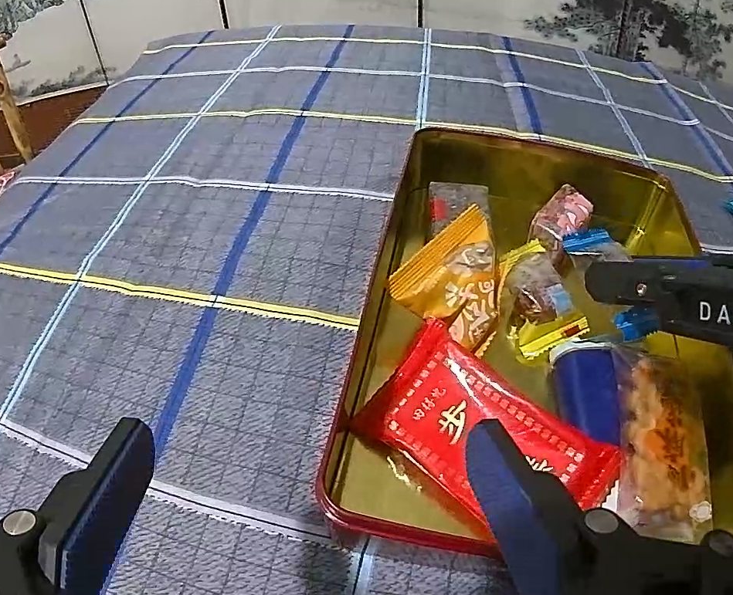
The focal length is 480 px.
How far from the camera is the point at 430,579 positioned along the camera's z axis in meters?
0.17

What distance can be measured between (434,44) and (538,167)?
328 mm

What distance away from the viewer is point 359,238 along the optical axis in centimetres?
29.2

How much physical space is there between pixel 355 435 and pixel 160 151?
30.4 cm

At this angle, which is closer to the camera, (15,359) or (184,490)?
(184,490)

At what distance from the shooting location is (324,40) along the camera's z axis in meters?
0.54

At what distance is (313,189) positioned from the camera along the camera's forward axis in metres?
0.33

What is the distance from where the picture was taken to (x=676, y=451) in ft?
0.52

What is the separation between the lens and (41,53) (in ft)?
3.76

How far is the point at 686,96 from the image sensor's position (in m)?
0.48

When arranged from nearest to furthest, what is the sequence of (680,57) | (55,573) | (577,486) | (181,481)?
(55,573) → (577,486) → (181,481) → (680,57)

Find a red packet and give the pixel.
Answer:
[467,414]

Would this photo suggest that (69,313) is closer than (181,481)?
No

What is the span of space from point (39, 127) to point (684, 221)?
74.17 inches

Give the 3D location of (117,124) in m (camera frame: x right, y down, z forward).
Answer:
(-0.249, -0.179, 0.414)

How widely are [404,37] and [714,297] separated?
0.54m

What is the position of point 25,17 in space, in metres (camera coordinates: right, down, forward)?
(-1.058, -0.915, 1.029)

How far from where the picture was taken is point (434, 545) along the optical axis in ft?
0.45
